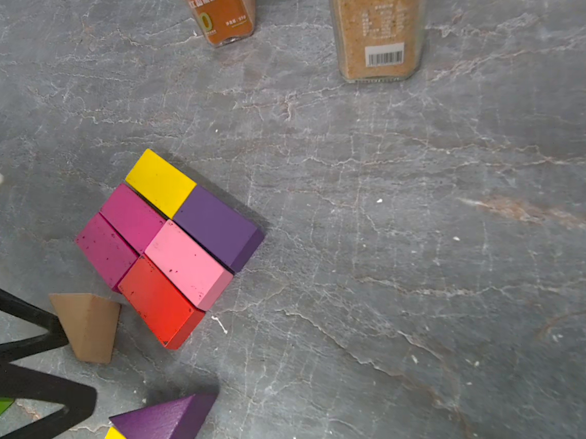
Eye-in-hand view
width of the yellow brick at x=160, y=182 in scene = 1 in
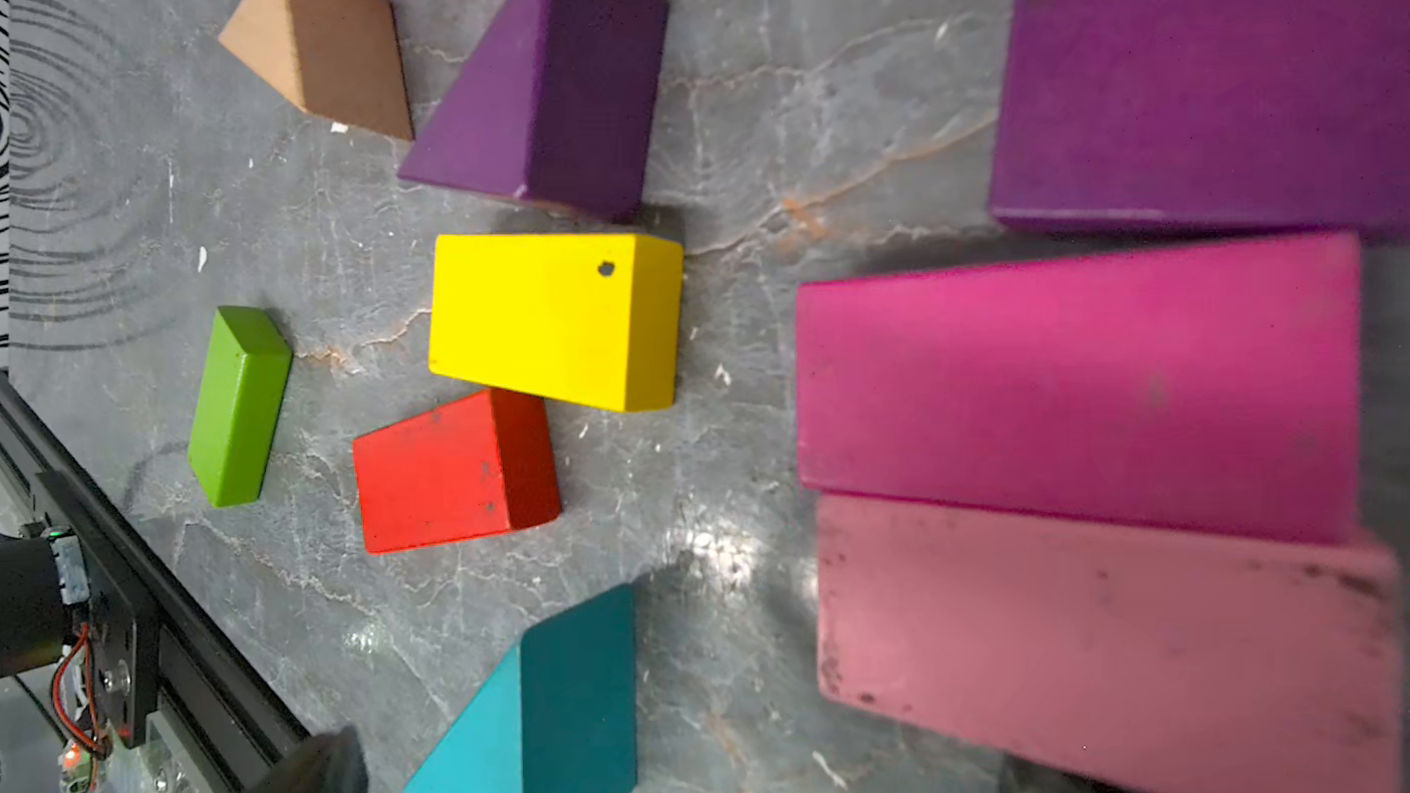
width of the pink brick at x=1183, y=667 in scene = 1 in
